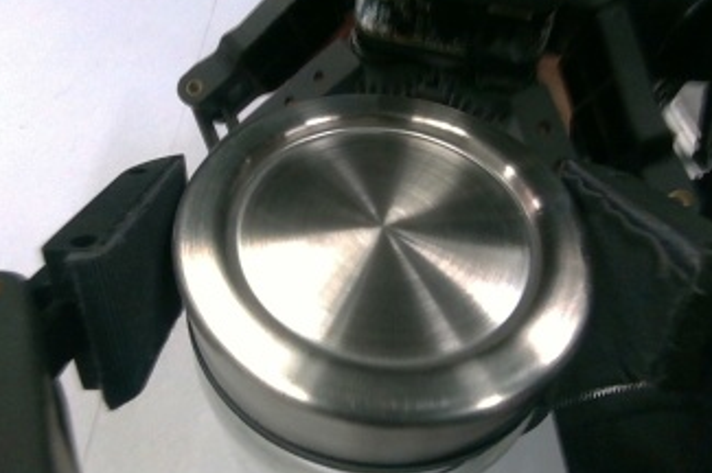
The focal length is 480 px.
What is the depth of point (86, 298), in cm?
7.2
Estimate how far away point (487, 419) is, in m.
0.069
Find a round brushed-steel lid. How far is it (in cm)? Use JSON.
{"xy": [382, 270], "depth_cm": 8.1}
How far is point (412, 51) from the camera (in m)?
0.116
